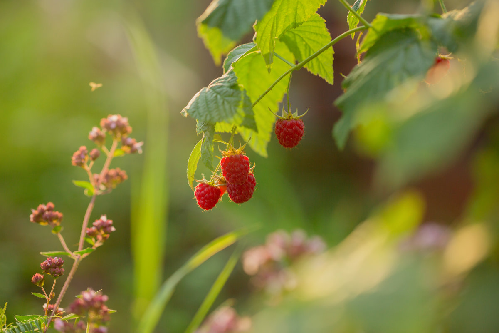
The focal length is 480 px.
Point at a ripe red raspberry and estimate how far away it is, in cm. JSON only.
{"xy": [242, 190], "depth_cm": 28.2}
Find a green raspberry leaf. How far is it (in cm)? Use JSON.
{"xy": [381, 74], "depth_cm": 20.7}
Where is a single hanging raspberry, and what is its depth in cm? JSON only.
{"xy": [289, 129], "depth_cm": 28.2}
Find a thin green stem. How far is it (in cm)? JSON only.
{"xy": [309, 59], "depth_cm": 23.9}
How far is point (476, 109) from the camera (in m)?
0.173
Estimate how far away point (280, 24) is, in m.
0.252
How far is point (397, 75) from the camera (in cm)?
20.2
